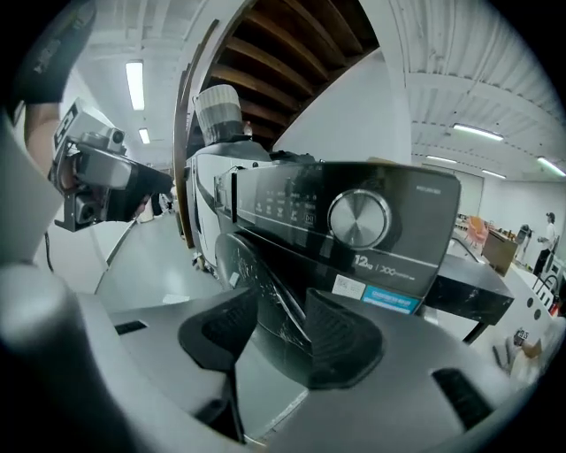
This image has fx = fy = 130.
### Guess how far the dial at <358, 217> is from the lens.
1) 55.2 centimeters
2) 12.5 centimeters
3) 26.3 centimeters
2)

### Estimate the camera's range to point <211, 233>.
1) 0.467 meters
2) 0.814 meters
2)

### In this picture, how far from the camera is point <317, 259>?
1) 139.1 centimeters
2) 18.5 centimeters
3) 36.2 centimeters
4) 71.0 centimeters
2)

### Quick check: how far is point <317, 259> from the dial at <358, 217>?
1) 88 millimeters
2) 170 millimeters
1)

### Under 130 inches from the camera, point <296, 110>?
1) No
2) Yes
2)

